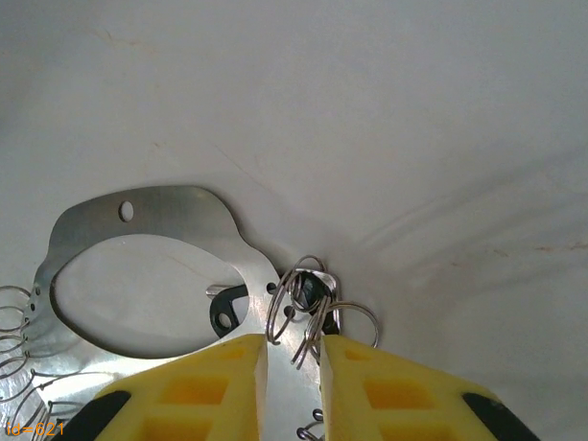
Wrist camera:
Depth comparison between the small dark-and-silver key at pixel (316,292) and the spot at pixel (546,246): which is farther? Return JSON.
{"estimate": "small dark-and-silver key at pixel (316,292)"}
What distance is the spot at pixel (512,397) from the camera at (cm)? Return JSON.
{"estimate_cm": 10.7}
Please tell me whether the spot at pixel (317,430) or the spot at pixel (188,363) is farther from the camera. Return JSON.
{"estimate": "spot at pixel (317,430)"}
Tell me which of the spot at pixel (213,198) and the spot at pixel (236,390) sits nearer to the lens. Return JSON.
{"estimate": "spot at pixel (236,390)"}
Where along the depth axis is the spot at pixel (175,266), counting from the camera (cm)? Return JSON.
{"estimate_cm": 15.2}
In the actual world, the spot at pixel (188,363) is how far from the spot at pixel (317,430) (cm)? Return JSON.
{"estimate_cm": 8.0}
